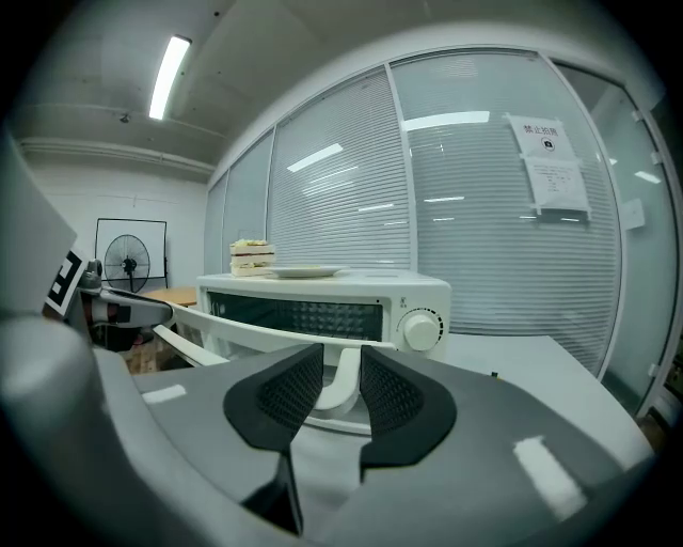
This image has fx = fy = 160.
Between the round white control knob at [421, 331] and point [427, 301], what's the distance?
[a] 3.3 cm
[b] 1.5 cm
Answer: a
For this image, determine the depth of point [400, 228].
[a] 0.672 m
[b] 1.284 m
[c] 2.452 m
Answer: a
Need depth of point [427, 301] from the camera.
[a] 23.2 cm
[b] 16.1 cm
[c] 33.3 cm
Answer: b
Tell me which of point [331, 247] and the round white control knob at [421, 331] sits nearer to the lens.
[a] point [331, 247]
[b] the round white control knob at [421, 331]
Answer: b
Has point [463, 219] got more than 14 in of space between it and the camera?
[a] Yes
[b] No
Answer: a
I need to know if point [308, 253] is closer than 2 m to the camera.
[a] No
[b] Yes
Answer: b
